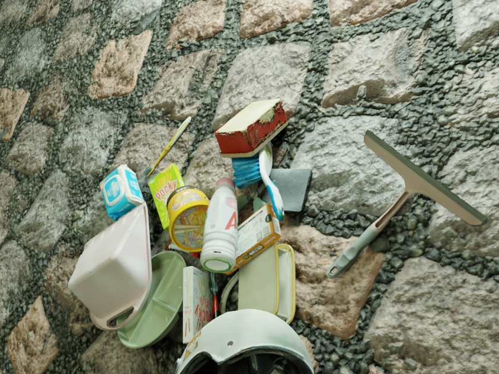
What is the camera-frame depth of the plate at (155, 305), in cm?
119.1
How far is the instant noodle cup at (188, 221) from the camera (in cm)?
118.0
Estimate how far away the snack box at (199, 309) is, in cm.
110.5
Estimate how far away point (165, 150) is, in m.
1.376
